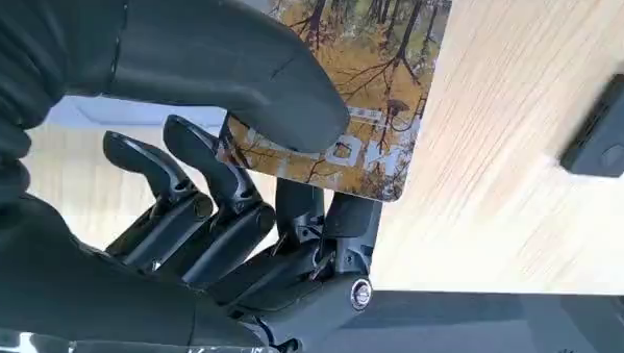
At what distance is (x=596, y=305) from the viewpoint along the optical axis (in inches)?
49.71

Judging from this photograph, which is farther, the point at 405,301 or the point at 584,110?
the point at 405,301

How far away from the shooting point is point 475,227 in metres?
0.329

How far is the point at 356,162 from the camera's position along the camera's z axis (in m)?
0.119

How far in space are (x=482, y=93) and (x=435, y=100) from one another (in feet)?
0.097

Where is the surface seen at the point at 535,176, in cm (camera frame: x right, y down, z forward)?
(15.9, 0.0, 30.9)

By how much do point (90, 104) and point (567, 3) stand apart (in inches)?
9.46

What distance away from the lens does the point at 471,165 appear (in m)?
0.288

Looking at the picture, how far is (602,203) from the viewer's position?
346 mm

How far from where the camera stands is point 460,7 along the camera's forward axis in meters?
0.218

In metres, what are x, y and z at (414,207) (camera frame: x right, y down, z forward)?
(0.069, 0.021, 0.299)

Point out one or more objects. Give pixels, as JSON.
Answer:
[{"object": "autumn-forest printed card", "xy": [357, 48]}]

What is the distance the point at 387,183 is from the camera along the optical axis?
117 millimetres

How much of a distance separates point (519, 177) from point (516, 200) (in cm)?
2.3

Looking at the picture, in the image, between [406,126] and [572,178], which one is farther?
[572,178]

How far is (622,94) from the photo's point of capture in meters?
0.264

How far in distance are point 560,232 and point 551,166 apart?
83 mm

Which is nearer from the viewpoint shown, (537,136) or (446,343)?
(537,136)
